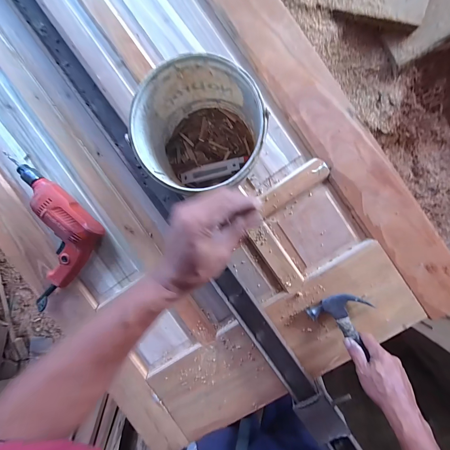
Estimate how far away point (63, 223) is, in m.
0.504
